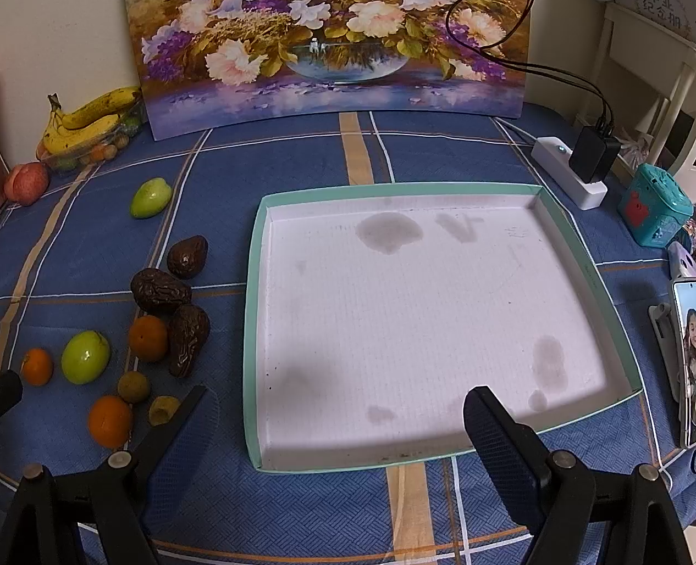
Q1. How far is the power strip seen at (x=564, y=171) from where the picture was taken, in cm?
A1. 34.6 centimetres.

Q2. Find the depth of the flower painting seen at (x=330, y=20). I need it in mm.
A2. 352 millimetres.

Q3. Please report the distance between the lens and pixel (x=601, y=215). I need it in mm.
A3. 331 millimetres.

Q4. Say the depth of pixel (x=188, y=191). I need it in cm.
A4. 34.9 centimetres.

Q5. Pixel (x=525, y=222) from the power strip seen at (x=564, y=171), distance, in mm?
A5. 122 millimetres.

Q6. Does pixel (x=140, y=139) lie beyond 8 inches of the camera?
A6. Yes.

